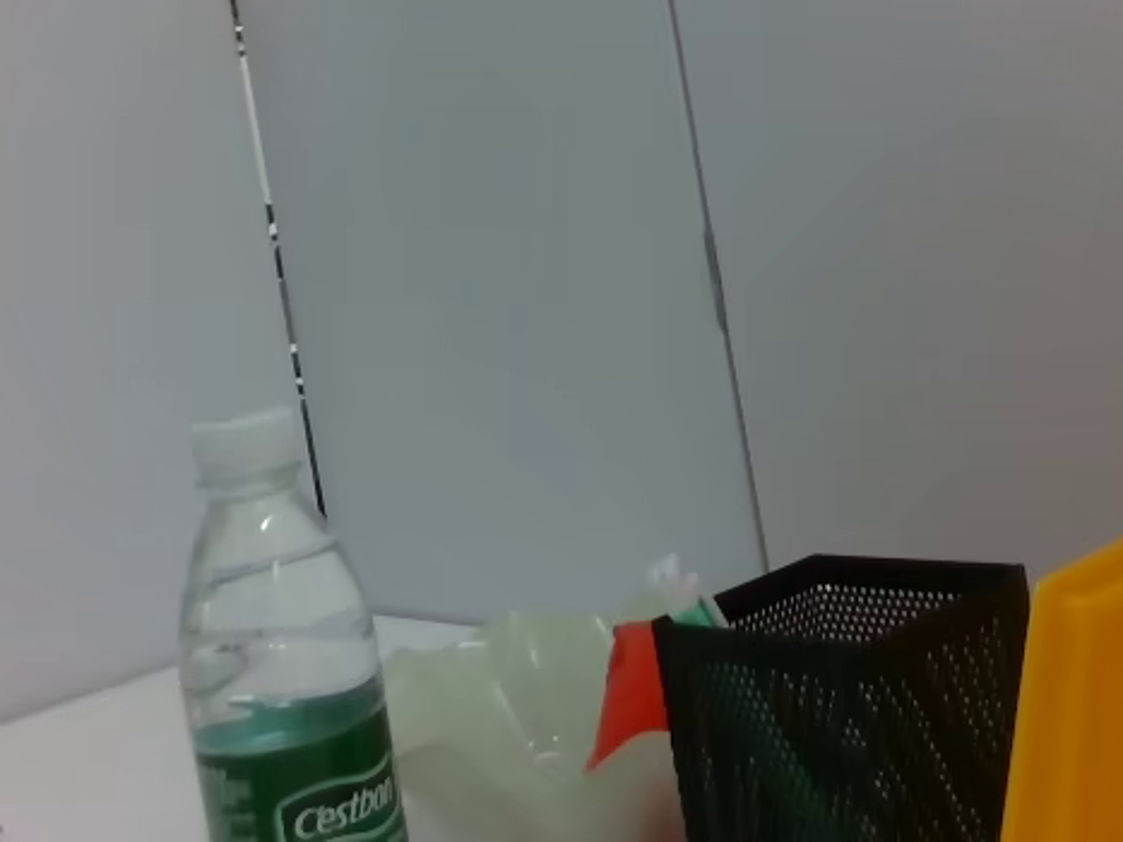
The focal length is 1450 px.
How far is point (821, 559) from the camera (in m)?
0.429
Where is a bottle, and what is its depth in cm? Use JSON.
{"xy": [280, 655], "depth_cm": 43.1}
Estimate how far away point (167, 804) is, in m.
0.657
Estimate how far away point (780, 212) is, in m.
0.662
